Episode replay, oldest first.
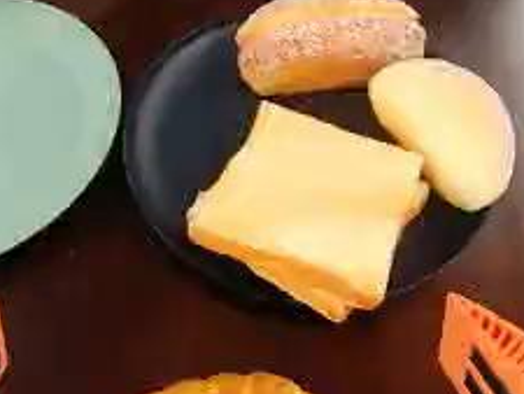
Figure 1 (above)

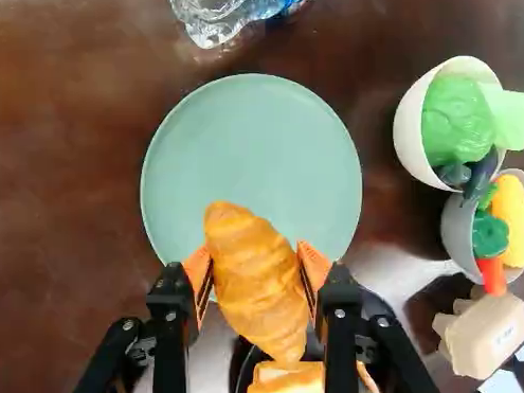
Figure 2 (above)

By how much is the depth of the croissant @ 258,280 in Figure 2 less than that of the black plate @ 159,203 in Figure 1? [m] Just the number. 0.201
